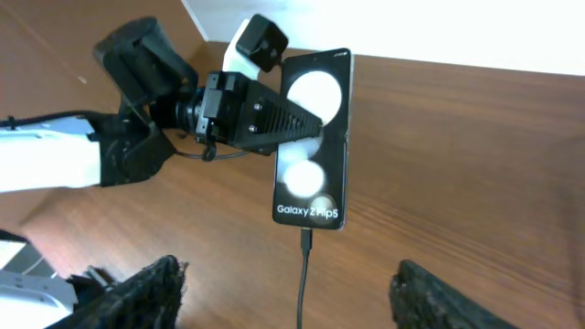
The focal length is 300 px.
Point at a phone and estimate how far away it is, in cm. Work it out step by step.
Position in the image: (317, 73)
Opposite edges: (308, 227), (316, 53)
Size in the image = √((316 - 308)² + (227 - 53)²) = 174 px
True size ≈ 16.2 cm
Depth = focal length × true size / size in the image = 300 × 16.2 / 174 = 27.9 cm
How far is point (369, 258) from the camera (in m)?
0.459
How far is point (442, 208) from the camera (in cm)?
47.1
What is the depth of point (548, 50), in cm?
53.4
